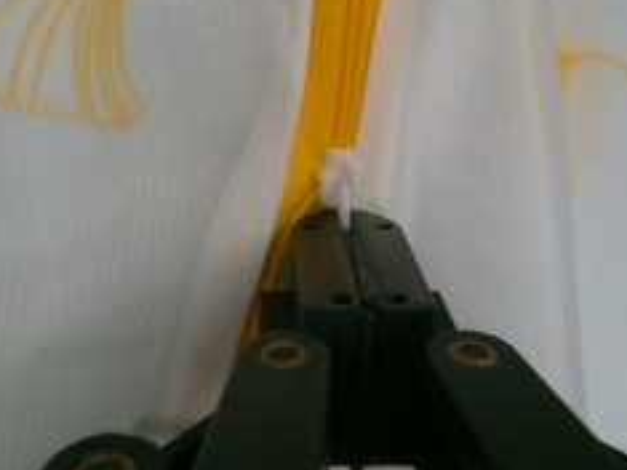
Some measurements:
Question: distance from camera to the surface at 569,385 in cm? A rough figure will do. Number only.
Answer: 14

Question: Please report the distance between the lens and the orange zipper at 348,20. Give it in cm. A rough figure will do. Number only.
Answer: 11

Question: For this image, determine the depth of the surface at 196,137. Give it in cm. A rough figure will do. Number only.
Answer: 10

